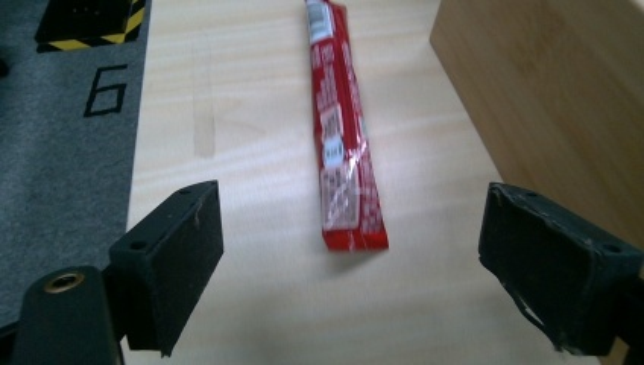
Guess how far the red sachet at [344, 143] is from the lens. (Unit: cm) Somewhere near 13.6 centimetres.
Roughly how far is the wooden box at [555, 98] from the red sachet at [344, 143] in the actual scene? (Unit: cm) ~7.3 centimetres
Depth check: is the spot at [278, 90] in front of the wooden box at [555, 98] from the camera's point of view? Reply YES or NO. NO
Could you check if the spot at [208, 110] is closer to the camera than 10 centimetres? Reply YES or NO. NO
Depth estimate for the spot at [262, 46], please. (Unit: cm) Roughly 18.0 centimetres.
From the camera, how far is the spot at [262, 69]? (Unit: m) Its depth is about 0.172 metres.
